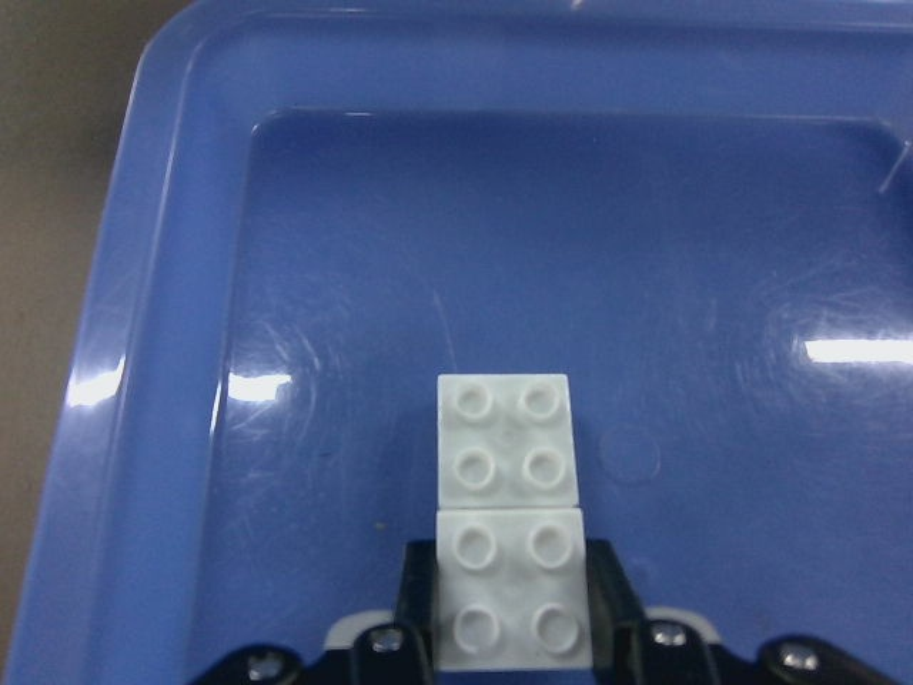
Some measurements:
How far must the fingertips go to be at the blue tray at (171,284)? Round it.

~0.11 meters

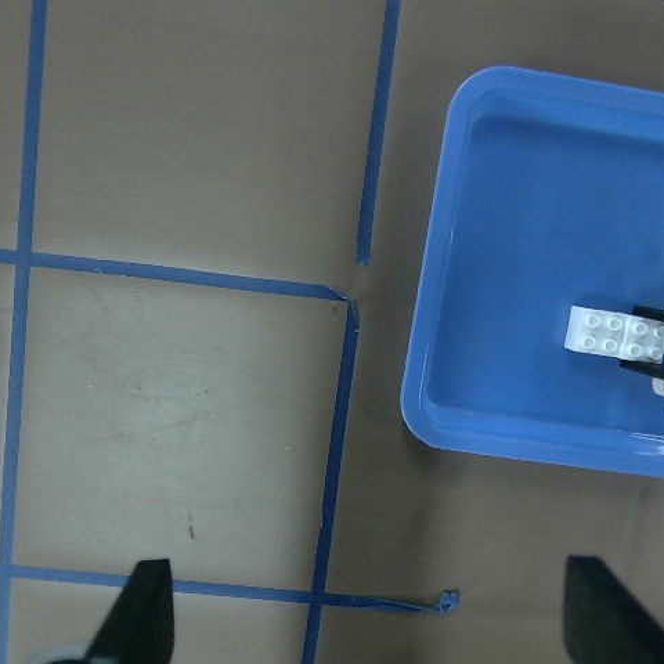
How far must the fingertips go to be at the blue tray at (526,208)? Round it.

~0.37 meters

